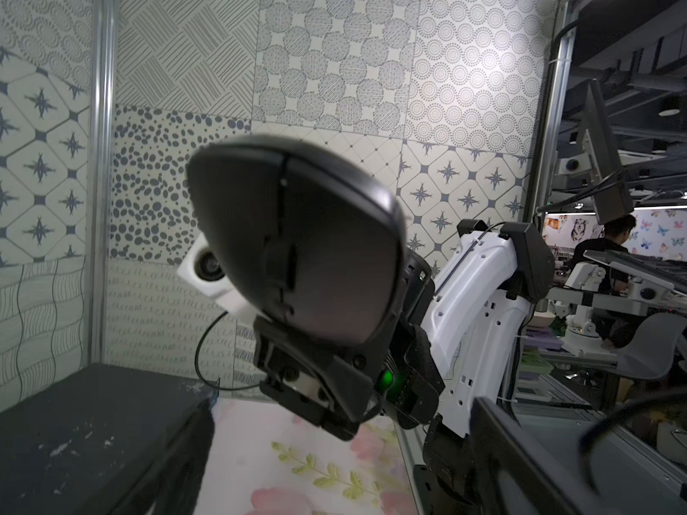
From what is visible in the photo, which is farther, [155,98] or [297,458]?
[155,98]

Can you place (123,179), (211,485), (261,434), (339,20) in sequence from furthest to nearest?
1. (123,179)
2. (339,20)
3. (261,434)
4. (211,485)

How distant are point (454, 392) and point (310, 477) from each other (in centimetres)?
28.9

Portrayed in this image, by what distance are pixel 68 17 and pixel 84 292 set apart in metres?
0.546

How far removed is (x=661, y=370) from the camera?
125.2cm

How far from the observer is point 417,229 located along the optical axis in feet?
2.336

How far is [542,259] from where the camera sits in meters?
0.388

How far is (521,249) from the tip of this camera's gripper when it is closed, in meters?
0.369

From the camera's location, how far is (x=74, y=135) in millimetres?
606

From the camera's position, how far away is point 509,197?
713 millimetres

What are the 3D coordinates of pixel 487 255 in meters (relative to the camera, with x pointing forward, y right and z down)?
(0.370, 0.183, -0.003)

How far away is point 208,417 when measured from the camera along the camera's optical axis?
0.307ft

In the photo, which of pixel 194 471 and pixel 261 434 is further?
pixel 261 434

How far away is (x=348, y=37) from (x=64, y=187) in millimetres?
689

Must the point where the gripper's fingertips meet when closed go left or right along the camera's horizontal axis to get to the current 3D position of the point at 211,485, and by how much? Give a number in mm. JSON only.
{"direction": "left", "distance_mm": 207}

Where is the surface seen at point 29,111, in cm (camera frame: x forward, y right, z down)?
(51.1, -57.0, -24.8)

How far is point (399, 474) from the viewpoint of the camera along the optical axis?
528 millimetres

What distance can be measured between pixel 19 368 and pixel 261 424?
1.545 ft

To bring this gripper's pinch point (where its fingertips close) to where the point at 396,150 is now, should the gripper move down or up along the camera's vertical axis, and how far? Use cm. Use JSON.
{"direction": "up", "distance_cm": 28.8}

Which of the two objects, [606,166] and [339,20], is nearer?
[606,166]

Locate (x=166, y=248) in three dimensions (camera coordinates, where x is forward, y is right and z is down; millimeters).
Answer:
(710, -437, -22)

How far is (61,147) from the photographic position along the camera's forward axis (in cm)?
57.9

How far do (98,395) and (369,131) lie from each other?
0.758m

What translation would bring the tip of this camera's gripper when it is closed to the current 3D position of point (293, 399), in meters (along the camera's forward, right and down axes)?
(0.071, -0.028, 0.028)

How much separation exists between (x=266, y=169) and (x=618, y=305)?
0.881 meters

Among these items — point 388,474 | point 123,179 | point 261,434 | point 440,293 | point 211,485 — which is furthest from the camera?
point 123,179

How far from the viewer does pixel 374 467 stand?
1.758ft
